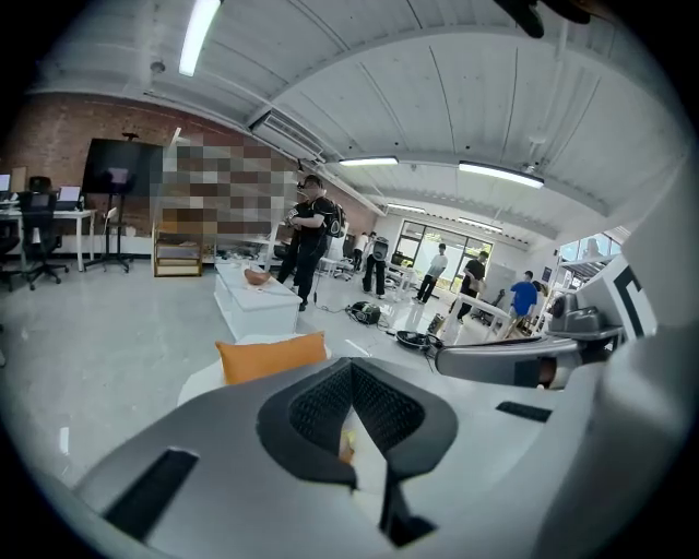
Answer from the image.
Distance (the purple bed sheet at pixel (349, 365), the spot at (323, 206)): not in view
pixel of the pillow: (273, 356)
